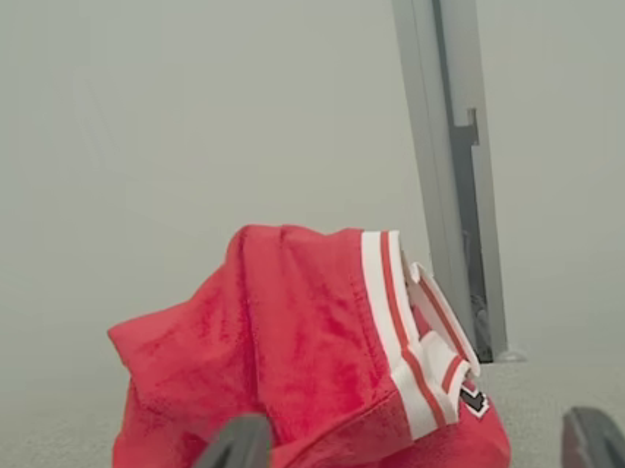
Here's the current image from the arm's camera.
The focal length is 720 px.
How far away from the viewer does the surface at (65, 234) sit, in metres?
Approximately 0.850 metres.
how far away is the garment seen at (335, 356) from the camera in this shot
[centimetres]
Close to 25.2 centimetres.
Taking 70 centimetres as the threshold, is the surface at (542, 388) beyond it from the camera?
No.
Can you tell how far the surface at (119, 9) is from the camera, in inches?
It's roughly 30.1 inches from the lens.
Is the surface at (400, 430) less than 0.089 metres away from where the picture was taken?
No.
